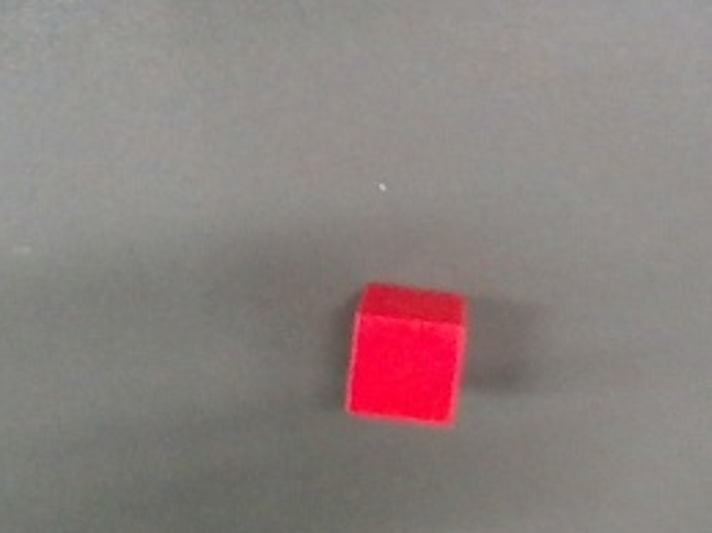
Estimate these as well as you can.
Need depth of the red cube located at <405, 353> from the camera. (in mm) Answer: Roughly 342 mm from the viewpoint.
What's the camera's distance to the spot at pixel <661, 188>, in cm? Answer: Depth: 35.4 cm.
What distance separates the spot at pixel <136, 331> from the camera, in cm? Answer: Around 38.3 cm.
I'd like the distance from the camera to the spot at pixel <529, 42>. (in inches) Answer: The camera is 13.6 in from the spot at pixel <529, 42>.
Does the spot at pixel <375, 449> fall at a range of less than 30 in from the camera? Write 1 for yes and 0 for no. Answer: 1
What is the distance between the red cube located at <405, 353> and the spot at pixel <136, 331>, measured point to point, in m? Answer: I get 0.101 m.
